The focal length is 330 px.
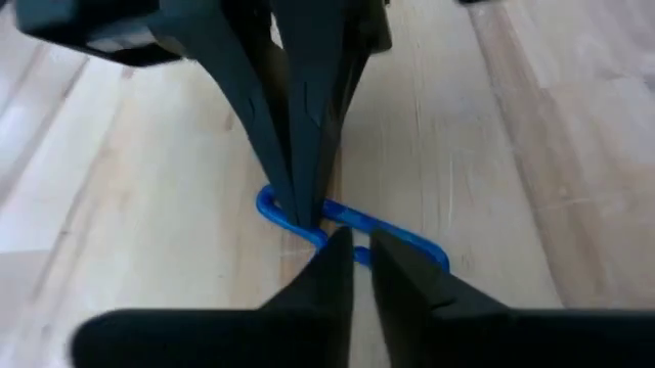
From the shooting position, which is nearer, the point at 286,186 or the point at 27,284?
the point at 286,186

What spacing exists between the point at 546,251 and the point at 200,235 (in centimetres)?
12.9

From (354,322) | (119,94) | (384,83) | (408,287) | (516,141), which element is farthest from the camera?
(119,94)

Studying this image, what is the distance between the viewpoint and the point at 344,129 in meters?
0.152

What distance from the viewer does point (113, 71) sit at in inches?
8.62

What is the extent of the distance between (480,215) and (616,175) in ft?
0.164

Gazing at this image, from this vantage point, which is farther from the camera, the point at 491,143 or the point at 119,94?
the point at 119,94

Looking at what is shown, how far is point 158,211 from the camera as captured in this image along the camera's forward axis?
15.0cm

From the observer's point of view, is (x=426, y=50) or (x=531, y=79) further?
(x=426, y=50)

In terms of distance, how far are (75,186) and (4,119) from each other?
4.07 inches

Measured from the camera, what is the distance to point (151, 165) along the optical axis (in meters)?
0.166

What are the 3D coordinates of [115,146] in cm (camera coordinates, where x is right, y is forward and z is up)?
(-11.8, 17.9, 2.1)

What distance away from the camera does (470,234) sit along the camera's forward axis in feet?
0.382

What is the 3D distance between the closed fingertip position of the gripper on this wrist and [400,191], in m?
0.031

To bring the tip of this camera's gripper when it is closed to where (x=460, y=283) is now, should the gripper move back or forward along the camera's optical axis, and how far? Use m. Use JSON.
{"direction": "back", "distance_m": 0.042}

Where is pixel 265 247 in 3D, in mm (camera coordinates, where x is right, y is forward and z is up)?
(-26, 130, -24)

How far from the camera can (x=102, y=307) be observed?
13.0cm

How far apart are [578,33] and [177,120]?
8.07 inches

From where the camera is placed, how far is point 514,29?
0.165 meters

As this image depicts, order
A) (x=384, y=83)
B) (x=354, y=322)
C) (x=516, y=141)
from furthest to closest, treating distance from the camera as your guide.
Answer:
(x=384, y=83) → (x=516, y=141) → (x=354, y=322)

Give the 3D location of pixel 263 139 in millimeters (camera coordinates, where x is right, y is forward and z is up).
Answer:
(-24, 115, 16)

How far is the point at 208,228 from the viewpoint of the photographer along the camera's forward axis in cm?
13.9

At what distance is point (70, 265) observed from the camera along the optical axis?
5.66 inches

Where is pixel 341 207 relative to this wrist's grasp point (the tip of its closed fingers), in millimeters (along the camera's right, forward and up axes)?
(-7, 22, 10)

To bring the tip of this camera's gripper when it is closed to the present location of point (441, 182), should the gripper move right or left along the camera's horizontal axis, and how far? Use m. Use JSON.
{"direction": "right", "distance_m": 0.032}

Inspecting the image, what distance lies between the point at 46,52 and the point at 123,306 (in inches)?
9.30

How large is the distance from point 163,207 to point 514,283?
14.4cm
